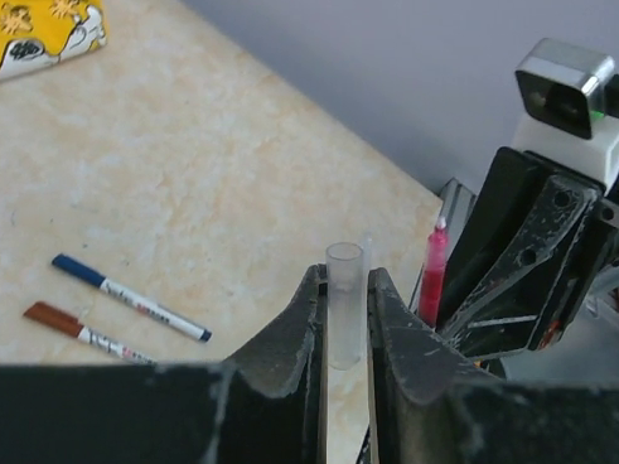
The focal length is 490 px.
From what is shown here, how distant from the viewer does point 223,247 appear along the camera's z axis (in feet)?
1.665

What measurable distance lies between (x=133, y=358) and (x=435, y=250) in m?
0.285

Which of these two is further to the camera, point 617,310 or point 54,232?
point 617,310

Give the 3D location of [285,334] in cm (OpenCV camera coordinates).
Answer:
(-0.4, 1.9, 9.5)

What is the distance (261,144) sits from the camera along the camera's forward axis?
24.53 inches

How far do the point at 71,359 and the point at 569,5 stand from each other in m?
0.654

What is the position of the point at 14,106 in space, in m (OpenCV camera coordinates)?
(-0.282, -0.120, 0.487)

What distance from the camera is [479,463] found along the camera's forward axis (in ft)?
0.104

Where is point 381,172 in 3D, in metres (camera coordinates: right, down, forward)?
(0.105, -0.087, 0.710)

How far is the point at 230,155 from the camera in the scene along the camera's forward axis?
1.922 feet

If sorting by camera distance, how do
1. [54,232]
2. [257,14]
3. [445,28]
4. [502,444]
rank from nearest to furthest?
1. [502,444]
2. [54,232]
3. [445,28]
4. [257,14]

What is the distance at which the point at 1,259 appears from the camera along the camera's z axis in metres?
0.404

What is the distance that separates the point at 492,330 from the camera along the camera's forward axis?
0.844ft

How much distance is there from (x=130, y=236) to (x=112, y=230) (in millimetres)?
16

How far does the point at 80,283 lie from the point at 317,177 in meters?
0.316

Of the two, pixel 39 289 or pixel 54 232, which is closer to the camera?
pixel 39 289

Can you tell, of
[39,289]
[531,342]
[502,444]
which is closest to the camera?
[502,444]

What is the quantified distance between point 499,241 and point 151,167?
383 millimetres

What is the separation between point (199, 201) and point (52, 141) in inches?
5.80

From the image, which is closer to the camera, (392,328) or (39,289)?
(392,328)

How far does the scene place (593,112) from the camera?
0.221m

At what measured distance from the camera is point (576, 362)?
66.5cm

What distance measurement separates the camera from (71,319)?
0.392 metres
